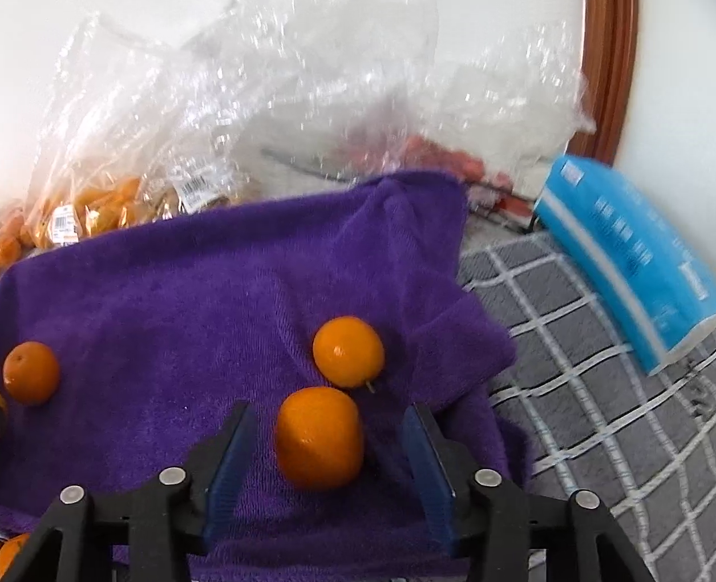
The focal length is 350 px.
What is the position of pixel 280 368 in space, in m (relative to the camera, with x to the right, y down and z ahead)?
(-0.038, 0.038, 0.166)

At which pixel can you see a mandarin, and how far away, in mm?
(320, 436), 113 mm

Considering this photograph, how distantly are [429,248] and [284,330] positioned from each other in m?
0.10

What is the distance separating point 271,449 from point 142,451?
66 millimetres

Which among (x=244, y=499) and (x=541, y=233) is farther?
(x=541, y=233)

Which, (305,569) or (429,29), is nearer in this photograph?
(305,569)

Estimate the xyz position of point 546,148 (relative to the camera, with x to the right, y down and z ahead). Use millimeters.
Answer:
(222, -170, 346)

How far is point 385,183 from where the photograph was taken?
230 millimetres

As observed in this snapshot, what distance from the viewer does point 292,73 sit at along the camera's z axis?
0.20 meters

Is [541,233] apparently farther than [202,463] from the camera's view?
Yes

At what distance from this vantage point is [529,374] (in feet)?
0.55

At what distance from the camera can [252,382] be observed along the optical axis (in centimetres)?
16.1

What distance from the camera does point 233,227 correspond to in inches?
8.87

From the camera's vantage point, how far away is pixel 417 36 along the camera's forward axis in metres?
0.17

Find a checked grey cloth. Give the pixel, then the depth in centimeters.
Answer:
[609, 364], 15.9 centimeters

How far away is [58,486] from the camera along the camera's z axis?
11.0 centimetres

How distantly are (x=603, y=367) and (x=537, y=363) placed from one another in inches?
1.65

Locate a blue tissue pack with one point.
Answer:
(632, 257)

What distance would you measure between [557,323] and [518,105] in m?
0.23

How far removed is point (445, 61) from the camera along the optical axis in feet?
1.09
